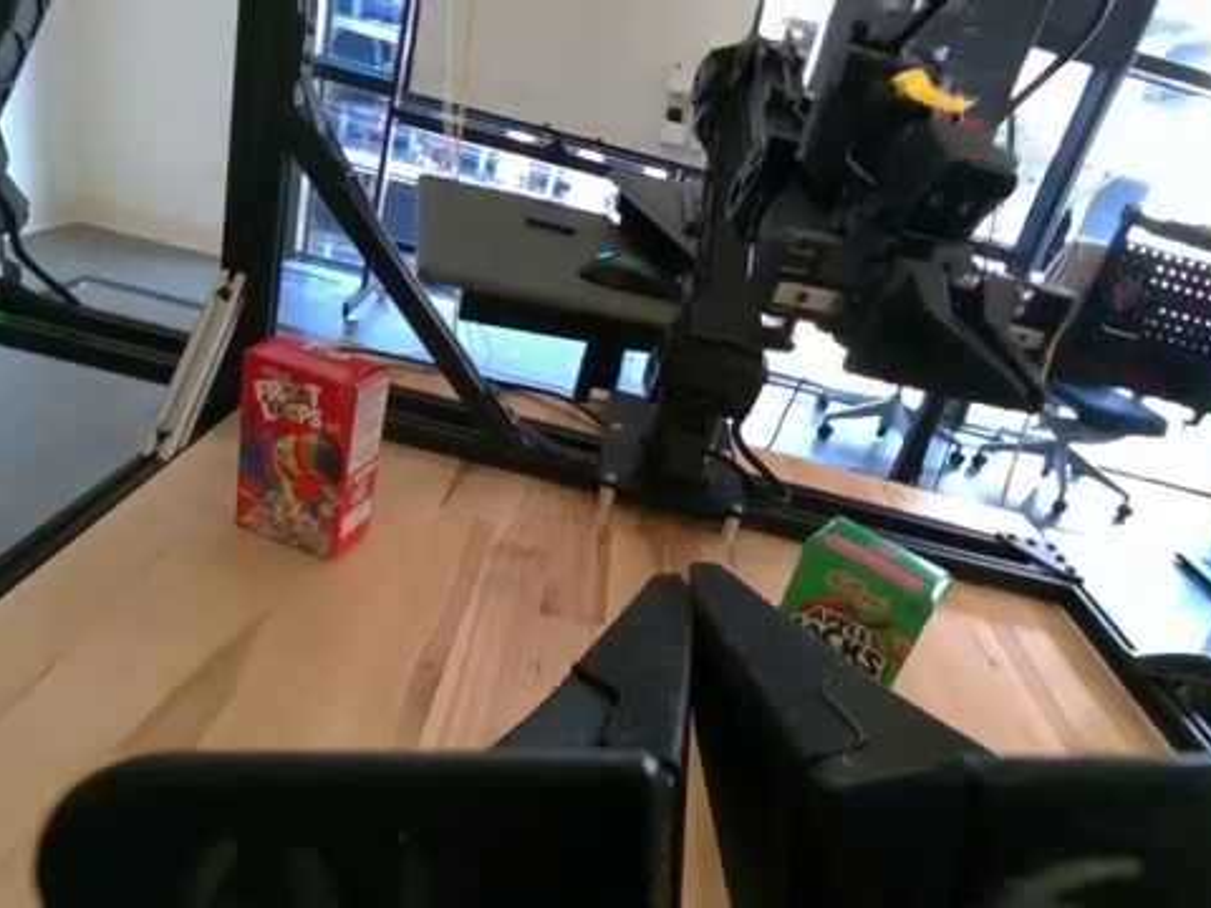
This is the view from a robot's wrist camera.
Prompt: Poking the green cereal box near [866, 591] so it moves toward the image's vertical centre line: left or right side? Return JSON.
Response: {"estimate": "right"}

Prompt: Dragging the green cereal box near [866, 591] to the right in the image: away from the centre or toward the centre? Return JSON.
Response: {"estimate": "away from the centre"}

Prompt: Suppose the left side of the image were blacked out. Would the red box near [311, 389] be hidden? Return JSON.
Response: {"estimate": "yes"}

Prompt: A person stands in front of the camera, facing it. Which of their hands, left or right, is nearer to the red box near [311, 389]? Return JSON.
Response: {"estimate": "right"}

